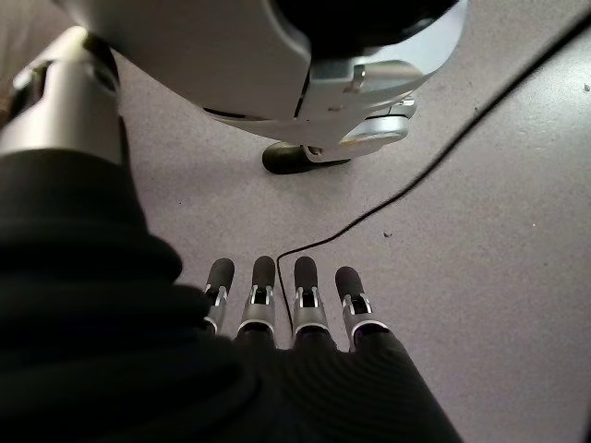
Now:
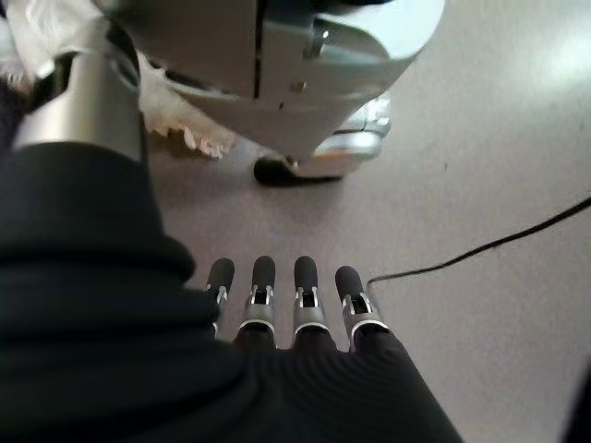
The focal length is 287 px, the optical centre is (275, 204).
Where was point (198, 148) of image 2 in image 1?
hidden
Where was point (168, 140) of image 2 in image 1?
hidden
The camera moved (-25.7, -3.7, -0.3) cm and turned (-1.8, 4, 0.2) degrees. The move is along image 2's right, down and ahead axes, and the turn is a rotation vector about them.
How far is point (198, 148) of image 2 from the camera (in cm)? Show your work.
Same point in image 1: hidden, so can't triangulate
Estimated depth ≈ 49.1 cm
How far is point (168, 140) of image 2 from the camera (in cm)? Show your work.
Same point in image 1: hidden, so can't triangulate
Estimated depth ≈ 49.2 cm
